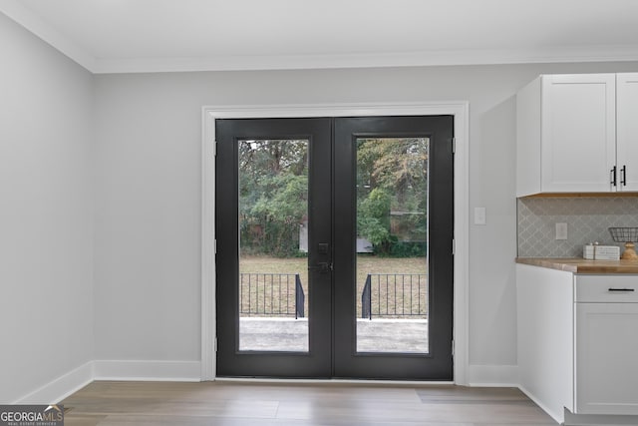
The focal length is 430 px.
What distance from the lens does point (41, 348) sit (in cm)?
273

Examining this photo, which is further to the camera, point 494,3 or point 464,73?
point 464,73

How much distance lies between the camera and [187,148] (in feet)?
10.8

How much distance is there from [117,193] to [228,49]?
138cm

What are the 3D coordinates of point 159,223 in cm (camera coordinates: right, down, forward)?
(-122, 8, 328)

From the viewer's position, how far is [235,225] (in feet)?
10.8

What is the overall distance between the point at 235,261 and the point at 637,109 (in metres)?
2.91

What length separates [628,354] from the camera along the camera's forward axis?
2449mm

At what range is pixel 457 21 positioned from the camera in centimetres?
268

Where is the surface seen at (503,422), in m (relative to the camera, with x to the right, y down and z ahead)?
(1.11, 1.25, 2.58)

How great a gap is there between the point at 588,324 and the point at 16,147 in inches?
136

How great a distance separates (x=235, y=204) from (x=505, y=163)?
6.68 ft

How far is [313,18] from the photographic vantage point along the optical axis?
8.64 ft

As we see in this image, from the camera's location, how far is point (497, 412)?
2709 mm

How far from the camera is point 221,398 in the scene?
293cm

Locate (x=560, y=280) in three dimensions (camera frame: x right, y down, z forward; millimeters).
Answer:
(1441, 404, 2568)

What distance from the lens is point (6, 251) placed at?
2.45 meters

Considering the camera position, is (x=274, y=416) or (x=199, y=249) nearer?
(x=274, y=416)

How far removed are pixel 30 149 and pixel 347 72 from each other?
2.17 m

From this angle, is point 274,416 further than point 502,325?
No

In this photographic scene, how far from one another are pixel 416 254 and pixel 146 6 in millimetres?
2407
